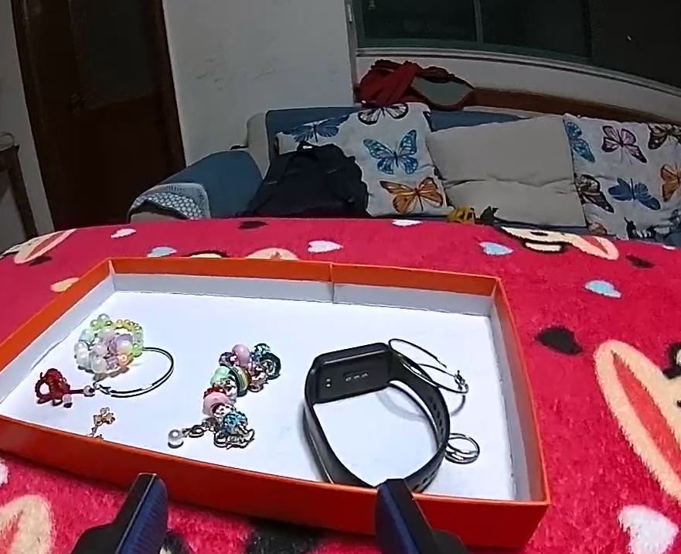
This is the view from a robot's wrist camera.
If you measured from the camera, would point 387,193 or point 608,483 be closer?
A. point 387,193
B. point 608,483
B
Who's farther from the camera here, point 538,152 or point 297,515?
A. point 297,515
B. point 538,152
B
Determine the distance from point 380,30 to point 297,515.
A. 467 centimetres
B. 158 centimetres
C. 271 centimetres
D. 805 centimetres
C
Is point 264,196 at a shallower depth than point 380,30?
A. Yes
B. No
A
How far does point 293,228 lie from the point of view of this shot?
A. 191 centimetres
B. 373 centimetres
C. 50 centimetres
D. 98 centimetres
C
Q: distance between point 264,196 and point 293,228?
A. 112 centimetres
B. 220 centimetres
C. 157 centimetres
A
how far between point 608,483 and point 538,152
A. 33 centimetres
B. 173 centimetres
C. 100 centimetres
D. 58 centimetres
B
